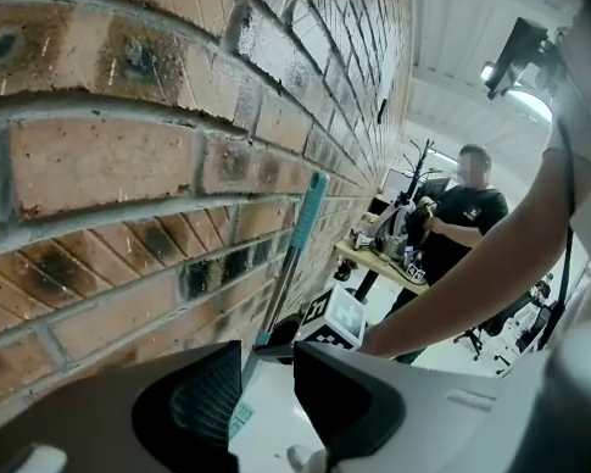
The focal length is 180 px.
(1) Between the spot at pixel (368,285) and the cluttered worktop @ (384,260), what's closest to the camera?
Solution: the cluttered worktop @ (384,260)
(2) How far is the spot at pixel (255,301) from me, looking through this camera (inches)?
Solution: 14.2 inches
(3) How far off is the spot at pixel (213,322) from whoever took this picture (inches)?
Solution: 9.5 inches
